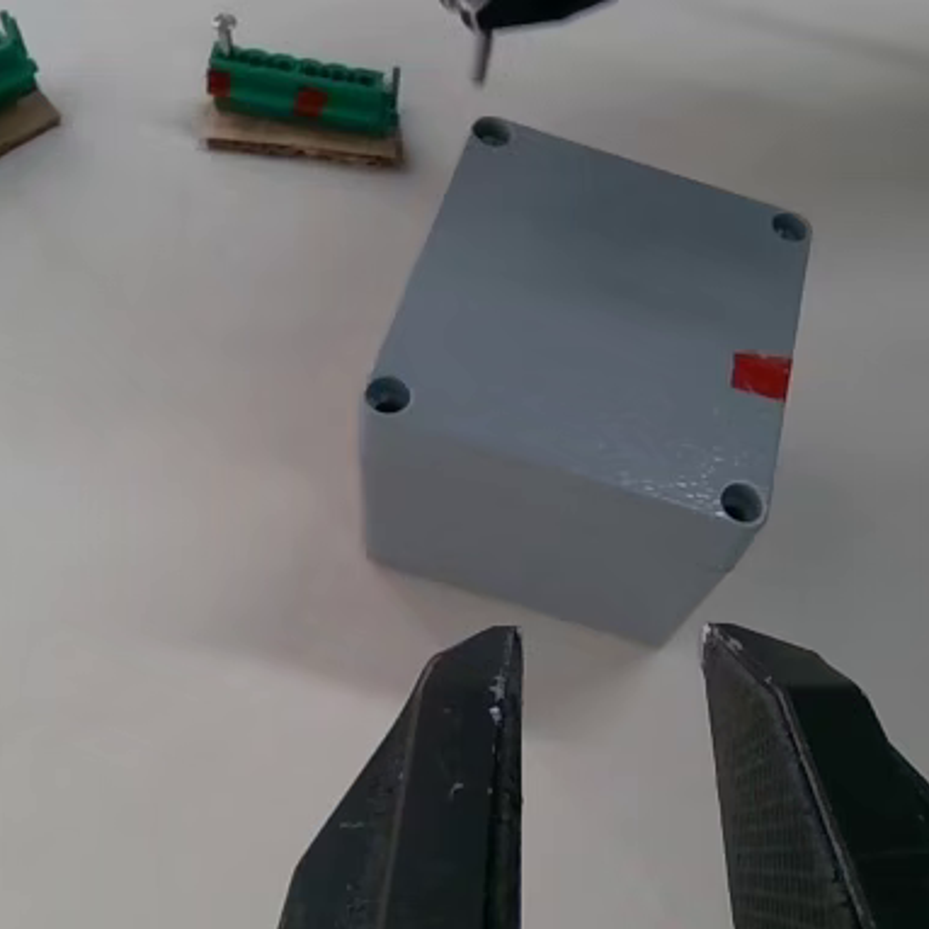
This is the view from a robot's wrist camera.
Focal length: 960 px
how wide the flat grey lid at (583, 277) is? Answer: Probably around 68 mm.
the depth at the flat grey lid at (583, 277)? Answer: Somewhere near 179 mm.
